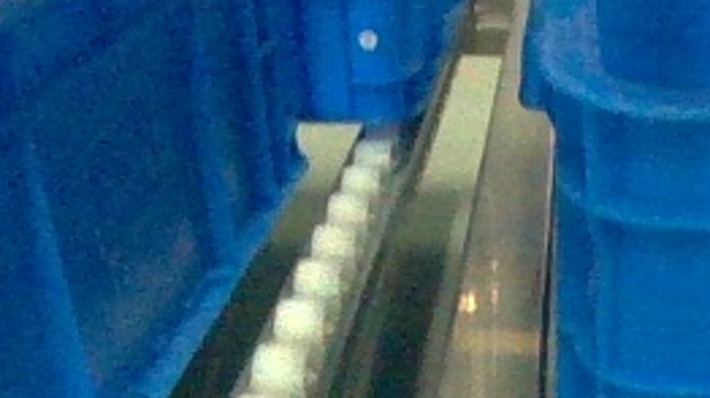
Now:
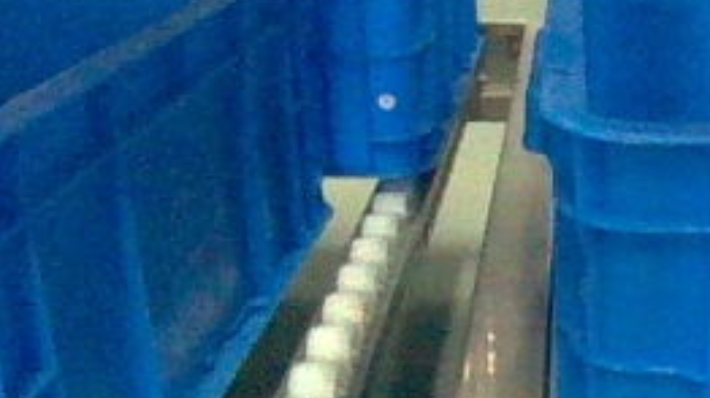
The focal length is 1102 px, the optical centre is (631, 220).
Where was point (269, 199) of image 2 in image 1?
[231, 153]
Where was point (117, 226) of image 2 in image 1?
[29, 204]
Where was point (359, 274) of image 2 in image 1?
[336, 236]
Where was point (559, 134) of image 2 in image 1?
[566, 100]
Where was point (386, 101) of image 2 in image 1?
[367, 39]
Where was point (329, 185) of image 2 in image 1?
[304, 133]
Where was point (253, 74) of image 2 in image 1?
[207, 13]
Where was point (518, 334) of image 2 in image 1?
[513, 309]
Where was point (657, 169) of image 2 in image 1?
[682, 154]
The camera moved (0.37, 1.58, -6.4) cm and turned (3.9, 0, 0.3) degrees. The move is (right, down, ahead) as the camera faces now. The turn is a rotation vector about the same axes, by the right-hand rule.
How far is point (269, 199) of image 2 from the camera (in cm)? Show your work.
Same point in image 1: (231, 153)
Lens distortion: small
Without the rotation = (231, 153) rotated by (-3.9, 0, -0.3) degrees = (232, 230)
Parallax in x = 232 - 269 = -37 px
Pixels from centre = 232 - 631 = -399 px
Depth = (focal length * move right - pixels from centre * move ahead) / parallax = (1102 * 0.37 - (-399) * (-6.4)) / (-37) = (407.74 - 2553.6) / (-37) = -2145.86 / (-37) = 58.0 cm
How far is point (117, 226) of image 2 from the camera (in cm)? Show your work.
Same point in image 1: (29, 204)
Lens distortion: small
Without the rotation = (29, 204) rotated by (-3.9, 0, -0.3) degrees = (28, 282)
Parallax in x = 28 - 117 = -89 px
Pixels from centre = 28 - 631 = -603 px
Depth = (focal length * move right - pixels from centre * move ahead) / parallax = (1102 * 0.37 - (-603) * (-6.4)) / (-89) = (407.74 - 3859.2) / (-89) = -3451.46 / (-89) = 38.8 cm
